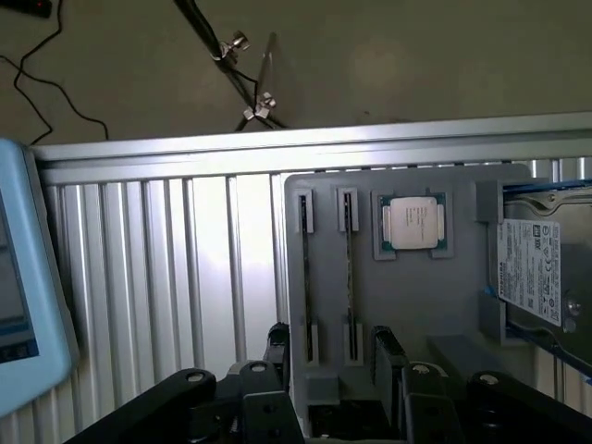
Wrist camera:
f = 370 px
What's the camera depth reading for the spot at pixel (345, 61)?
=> 115.5 cm.
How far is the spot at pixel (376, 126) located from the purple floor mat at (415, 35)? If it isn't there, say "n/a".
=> n/a
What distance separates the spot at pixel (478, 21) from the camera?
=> 113.7 cm.
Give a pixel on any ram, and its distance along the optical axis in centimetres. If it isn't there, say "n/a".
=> (349, 268), 30.3 cm
